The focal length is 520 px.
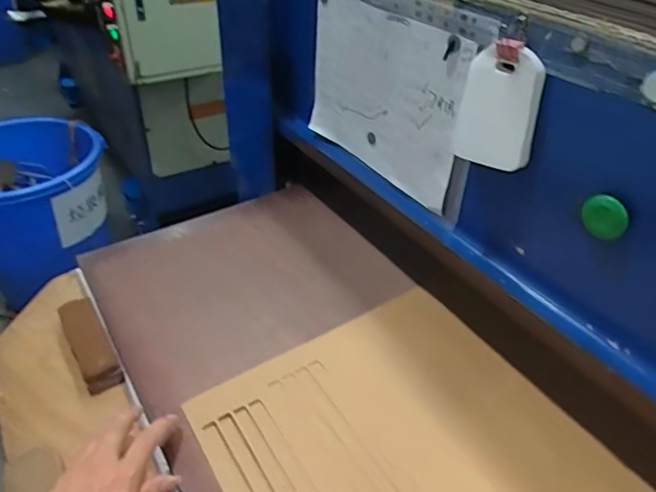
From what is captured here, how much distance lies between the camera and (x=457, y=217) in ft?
2.057

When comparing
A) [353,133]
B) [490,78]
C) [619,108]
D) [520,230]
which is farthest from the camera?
[353,133]

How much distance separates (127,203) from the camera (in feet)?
8.096

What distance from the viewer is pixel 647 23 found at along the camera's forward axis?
0.400 metres

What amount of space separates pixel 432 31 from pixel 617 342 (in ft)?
1.206

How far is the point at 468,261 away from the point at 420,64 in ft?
0.773

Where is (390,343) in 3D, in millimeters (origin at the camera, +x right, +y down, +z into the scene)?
(78, 123, 650)

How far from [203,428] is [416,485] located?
0.743 feet

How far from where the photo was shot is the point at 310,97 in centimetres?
82.6

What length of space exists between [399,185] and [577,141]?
260mm

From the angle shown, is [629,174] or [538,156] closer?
[629,174]

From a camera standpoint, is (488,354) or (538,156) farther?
(488,354)

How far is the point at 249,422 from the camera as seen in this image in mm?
561

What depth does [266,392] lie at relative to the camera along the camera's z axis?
0.589 m

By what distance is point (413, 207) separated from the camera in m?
0.691

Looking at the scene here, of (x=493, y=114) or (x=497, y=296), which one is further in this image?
(x=497, y=296)

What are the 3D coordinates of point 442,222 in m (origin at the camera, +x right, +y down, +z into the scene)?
(0.143, -0.030, 0.652)

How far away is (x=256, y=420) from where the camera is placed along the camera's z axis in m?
0.564

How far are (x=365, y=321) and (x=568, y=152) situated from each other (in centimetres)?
31.9

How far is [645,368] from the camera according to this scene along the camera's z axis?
1.560 feet

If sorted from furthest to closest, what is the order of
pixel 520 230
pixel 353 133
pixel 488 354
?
pixel 353 133
pixel 488 354
pixel 520 230

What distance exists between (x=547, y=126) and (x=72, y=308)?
61.7cm

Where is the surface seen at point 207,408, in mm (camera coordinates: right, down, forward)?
(-131, 177, 562)
